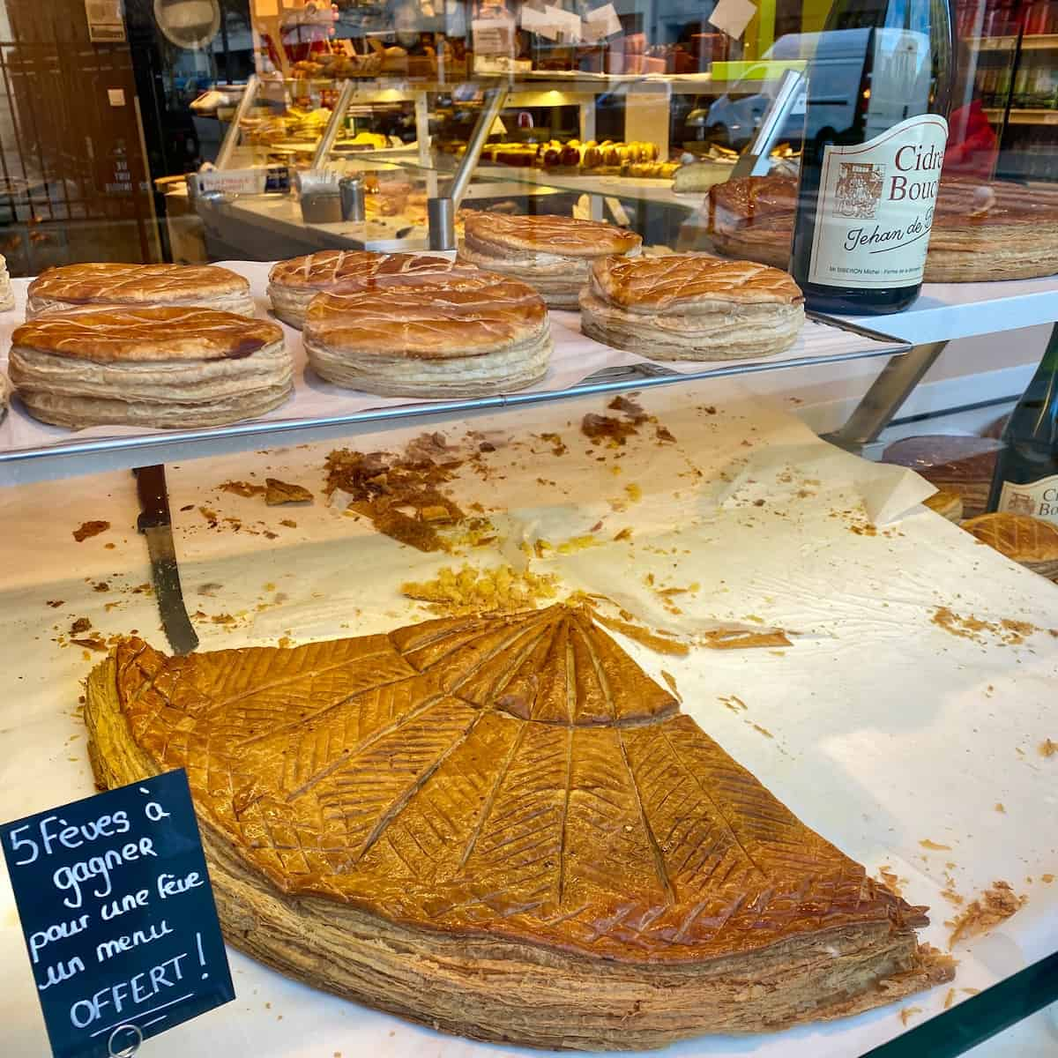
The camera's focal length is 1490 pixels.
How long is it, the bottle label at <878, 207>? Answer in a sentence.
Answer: End to end, the bottle label at <878, 207> spans about 11.5 centimeters.
